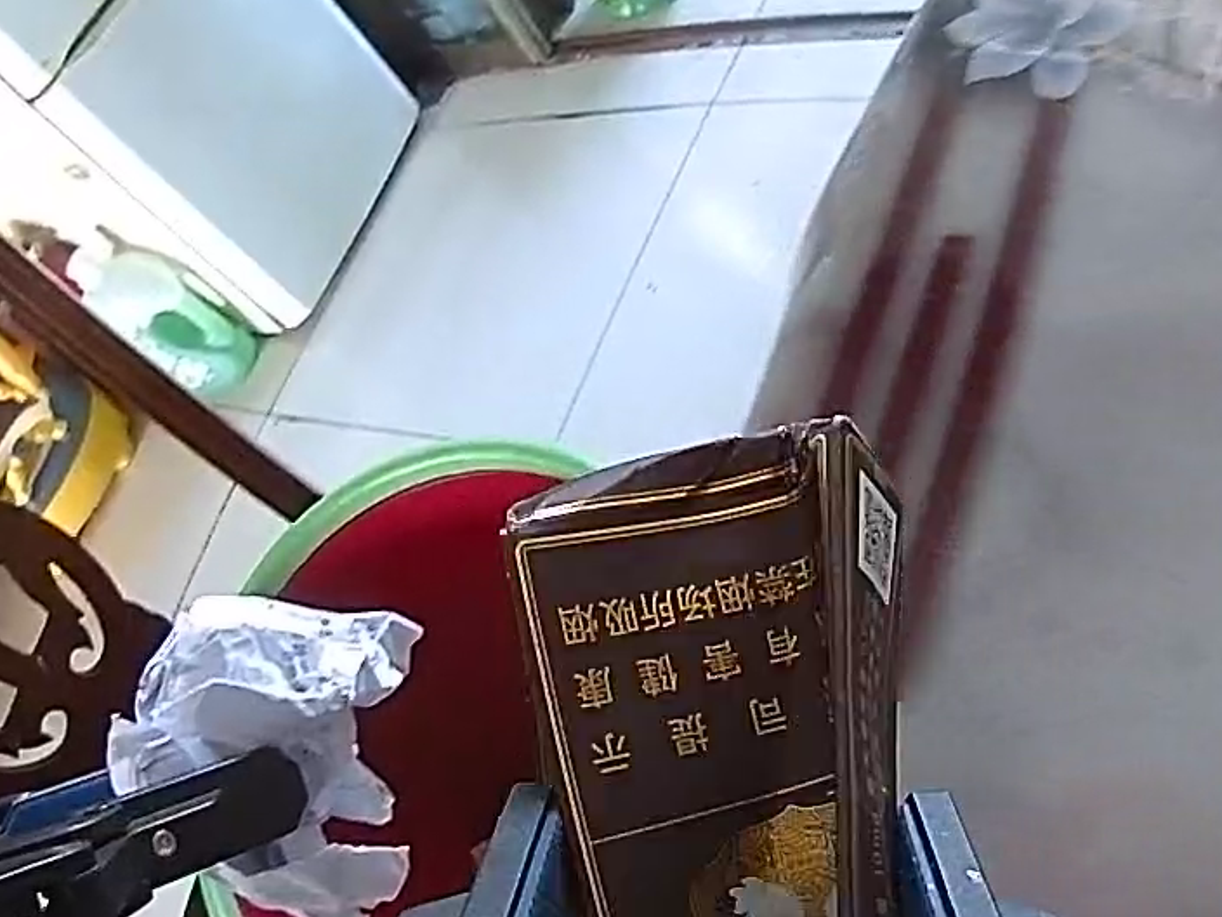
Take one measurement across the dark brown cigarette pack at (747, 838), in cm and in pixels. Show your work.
Real size ≈ 3.4 cm
Endpoints: (577, 861), (888, 820)
Size in pixels = √((888 − 577)² + (861 − 820)²) = 314 px
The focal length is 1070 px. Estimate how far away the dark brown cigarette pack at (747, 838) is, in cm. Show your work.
Depth = focal length × real size / size in pixels = 1070 × 3.4 / 314 = 11.6 cm
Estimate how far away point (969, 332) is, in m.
0.253
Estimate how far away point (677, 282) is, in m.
1.330
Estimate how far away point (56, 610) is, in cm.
50.7
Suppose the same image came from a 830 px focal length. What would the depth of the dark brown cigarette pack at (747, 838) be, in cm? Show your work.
Depth = focal length × real size / size in pixels = 830 × 3.4 / 314 = 9.0 cm
